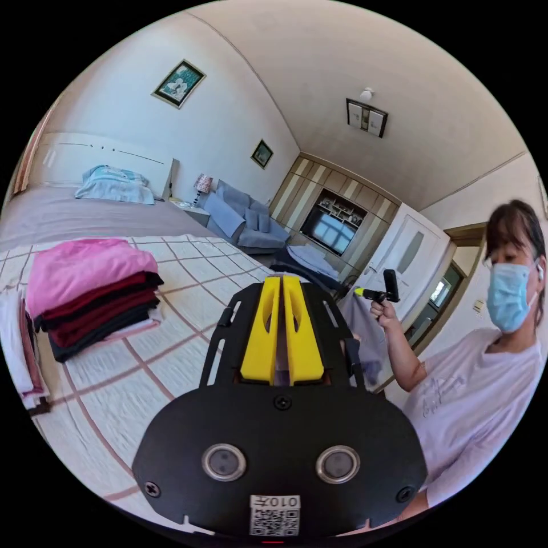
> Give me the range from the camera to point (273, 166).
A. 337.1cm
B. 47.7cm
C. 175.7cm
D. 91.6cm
A
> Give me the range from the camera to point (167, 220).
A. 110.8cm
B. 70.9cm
A
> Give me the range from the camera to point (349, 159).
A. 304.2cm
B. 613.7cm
A
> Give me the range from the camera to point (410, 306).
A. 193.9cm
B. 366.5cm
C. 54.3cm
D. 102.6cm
A
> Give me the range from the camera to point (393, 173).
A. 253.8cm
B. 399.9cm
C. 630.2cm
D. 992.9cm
A
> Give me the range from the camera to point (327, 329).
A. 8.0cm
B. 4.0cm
A
